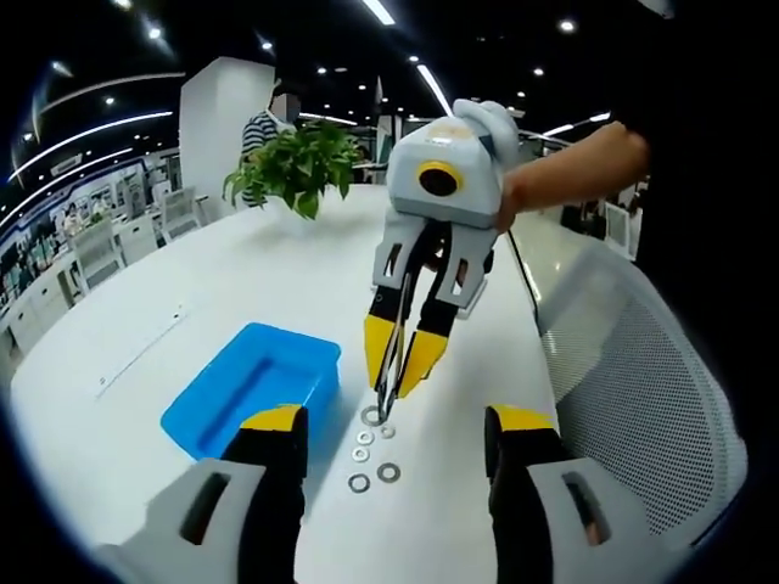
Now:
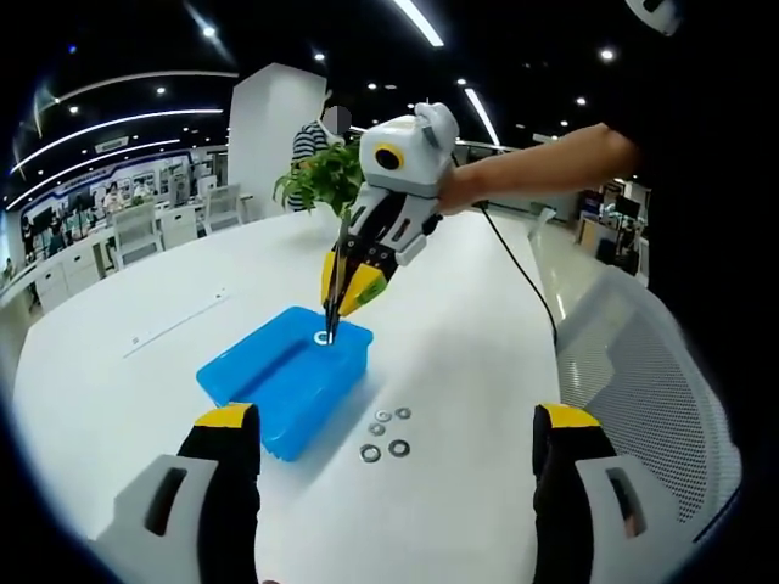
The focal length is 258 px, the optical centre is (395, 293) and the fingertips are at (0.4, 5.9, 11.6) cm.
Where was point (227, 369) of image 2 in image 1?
[192, 405]
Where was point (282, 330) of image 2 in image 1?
[244, 351]
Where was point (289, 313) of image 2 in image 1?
[247, 331]
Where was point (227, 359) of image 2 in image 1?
[191, 394]
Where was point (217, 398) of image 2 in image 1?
[182, 442]
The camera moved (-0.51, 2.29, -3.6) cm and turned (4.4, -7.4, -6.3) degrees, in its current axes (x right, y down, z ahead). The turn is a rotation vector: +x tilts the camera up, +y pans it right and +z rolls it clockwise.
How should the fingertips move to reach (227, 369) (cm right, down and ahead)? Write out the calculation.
Same point in image 1: (192, 405)
Lens distortion: too large to triangulate
Estimated depth ≈ 22.3 cm
Right of the camera ≈ -17.9 cm
Down from the camera ≈ 8.1 cm
Offset = (right, down, depth) - fingertips = (-17.9, 8.1, 22.3) - (0.4, 5.9, 11.6) = (-18.3, 2.2, 10.7) cm
Is that point where the fingertips would close? no
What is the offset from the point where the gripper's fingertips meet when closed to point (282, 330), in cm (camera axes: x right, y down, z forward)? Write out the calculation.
Same point in image 1: (244, 351)
Lens distortion: too large to triangulate
Estimated depth ≈ 30.2 cm
Right of the camera ≈ -14.2 cm
Down from the camera ≈ 4.7 cm
Offset = (right, down, depth) - fingertips = (-14.2, 4.7, 30.2) - (0.4, 5.9, 11.6) = (-14.6, -1.2, 18.6) cm
Is that point where the fingertips would close? no
